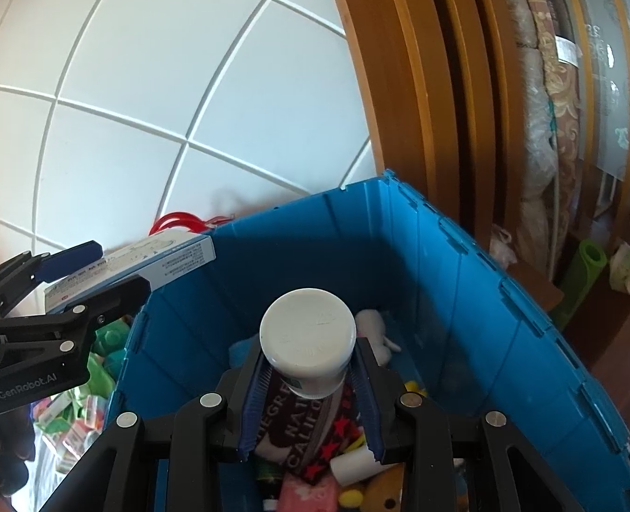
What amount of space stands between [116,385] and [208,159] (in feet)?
1.895

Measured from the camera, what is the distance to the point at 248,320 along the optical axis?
56.4cm

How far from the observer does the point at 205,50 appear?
511 mm

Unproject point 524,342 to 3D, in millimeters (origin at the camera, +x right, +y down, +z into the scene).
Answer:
(175, 69, 185)

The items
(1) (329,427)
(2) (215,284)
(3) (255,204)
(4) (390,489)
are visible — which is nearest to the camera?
(4) (390,489)

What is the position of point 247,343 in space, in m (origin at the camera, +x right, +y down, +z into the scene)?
(-0.114, 0.148, 0.462)

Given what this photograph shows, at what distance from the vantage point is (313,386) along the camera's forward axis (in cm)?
10.1

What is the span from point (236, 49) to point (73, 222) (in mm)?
643

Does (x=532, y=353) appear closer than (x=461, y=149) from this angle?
Yes

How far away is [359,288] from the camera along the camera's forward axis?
0.561 m

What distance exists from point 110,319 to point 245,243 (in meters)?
0.374

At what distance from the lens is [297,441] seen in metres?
0.333

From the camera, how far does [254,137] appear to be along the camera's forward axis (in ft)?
2.157

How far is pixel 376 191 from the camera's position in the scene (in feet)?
1.572

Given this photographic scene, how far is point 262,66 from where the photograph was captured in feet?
1.865

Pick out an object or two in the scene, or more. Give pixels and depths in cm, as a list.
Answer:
- plush bear [387,497]: 24.9 cm
- pink packet [308,507]: 28.4 cm
- box [140,269]: 14.5 cm
- white-capped pill bottle [308,339]: 9.5 cm
- crate [480,306]: 25.0 cm
- dark printed cloth [308,432]: 34.0 cm

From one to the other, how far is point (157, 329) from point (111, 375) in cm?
38.5

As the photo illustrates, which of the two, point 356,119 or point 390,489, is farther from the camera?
point 356,119
